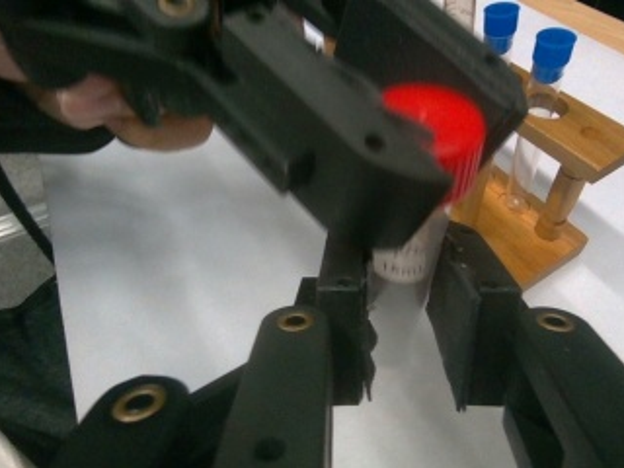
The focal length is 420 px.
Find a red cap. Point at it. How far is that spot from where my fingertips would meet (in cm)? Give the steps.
Where the fingertips would meet: at (391, 266), depth ≈ 11.2 cm
Red cap: at (431, 104), depth ≈ 7.3 cm
Ahead = object depth − fingertip depth = 7.3 − 11.2 = -3.9 cm
Right of the fingertips ≈ 0.4 cm
Down from the fingertips ≈ -3.1 cm
Distance = √(ahead² + right² + down²) = √((-3.9)² + 0.4² + (-3.1)²) = 5.0 cm
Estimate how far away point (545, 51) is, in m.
0.181
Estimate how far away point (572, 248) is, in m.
0.240
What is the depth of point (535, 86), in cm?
19.8
